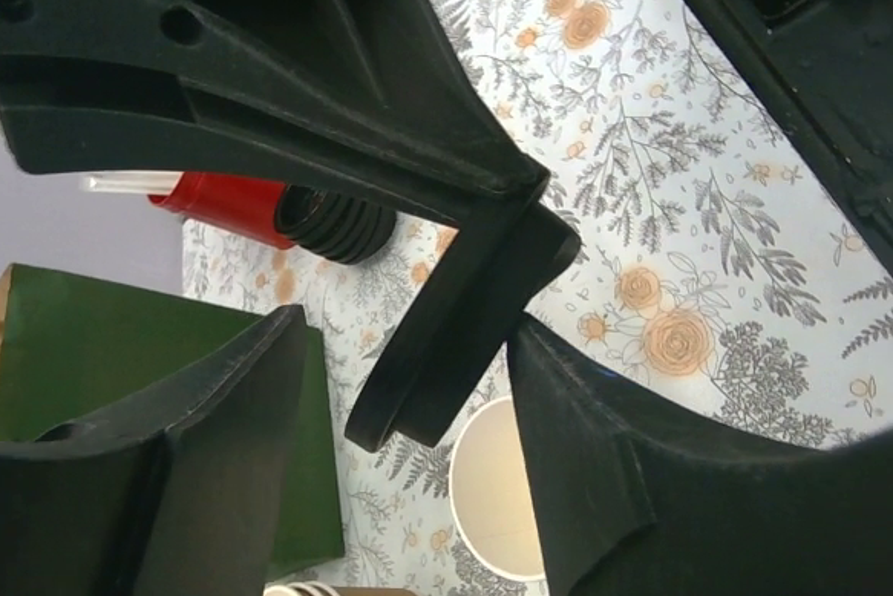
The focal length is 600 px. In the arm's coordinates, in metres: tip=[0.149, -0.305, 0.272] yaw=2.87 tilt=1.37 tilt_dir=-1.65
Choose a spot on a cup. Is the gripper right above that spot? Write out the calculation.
Cup: pixel (487, 471)
Going straight down, the gripper lands at: (740, 426)
Gap right in the image ≈ -0.119 m
Gap up in the image ≈ -0.021 m
Image right, in the arm's axes = (cos(yaw), sin(yaw)) = (cos(2.87), sin(2.87)) = (-0.963, 0.268)
Image up, in the arm's axes = (-sin(yaw), cos(yaw)) = (-0.268, -0.963)
Move = gap right · image right + gap up · image up = -0.119 · (-0.963, 0.268) + (-0.021) · (-0.268, -0.963) = (0.120, -0.012) m
Goal = tip + move = (0.149, -0.305) + (0.120, -0.012) = (0.269, -0.317) m
Length of the move = √(0.120² + (-0.012)²) = 0.121 m
Lined up (within 0.02 m)? 0.121 ≥ 0.02, so no
